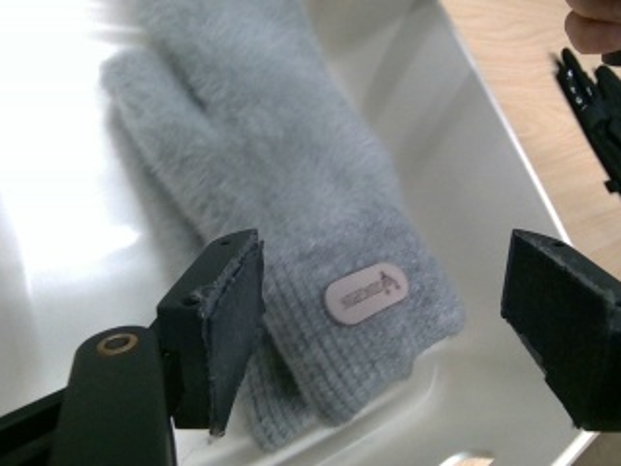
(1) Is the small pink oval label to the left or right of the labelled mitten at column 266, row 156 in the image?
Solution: right
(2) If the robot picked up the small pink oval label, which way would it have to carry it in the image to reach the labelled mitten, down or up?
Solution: up
